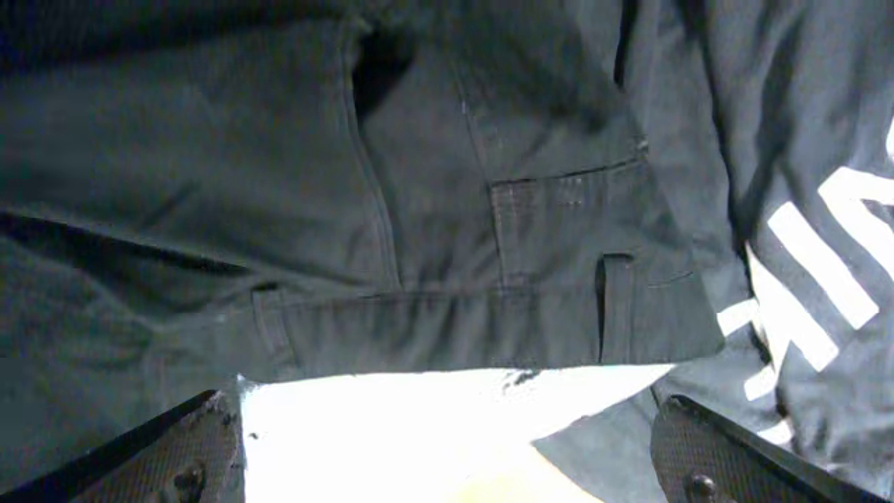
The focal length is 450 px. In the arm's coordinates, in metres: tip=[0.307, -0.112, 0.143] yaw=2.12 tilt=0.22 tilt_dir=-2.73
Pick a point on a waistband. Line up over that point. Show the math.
Waistband: pixel (461, 302)
Spot straight below the gripper: (435, 262)
Error right in the picture ≈ 0.014 m
Error up in the picture ≈ -0.020 m
Picture right, in the arm's axes = (cos(yaw), sin(yaw)) = (cos(2.12), sin(2.12)) = (-0.522, 0.853)
Picture up, in the arm's axes = (-sin(yaw), cos(yaw)) = (-0.853, -0.522)
Move = error right × picture right + error up × picture up = 0.014 × (-0.522, 0.853) + (-0.020) × (-0.853, -0.522) = (0.010, 0.022) m
Target = tip + move = (0.307, -0.112) + (0.010, 0.022) = (0.317, -0.090) m
Length of the move = √(0.010² + 0.022²) = 0.024 m
Lined up already (within 0.02 m)? 0.024 ≥ 0.02, so no
